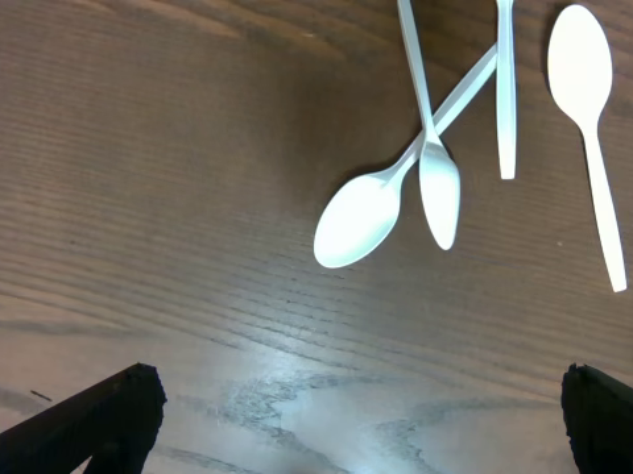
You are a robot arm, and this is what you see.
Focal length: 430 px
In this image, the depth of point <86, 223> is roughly 26.3cm.
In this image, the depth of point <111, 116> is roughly 25.9cm.
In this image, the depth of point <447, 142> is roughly 24.6cm.
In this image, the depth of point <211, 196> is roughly 25.7cm.
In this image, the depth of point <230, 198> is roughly 25.7cm.
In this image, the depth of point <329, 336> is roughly 25.7cm.
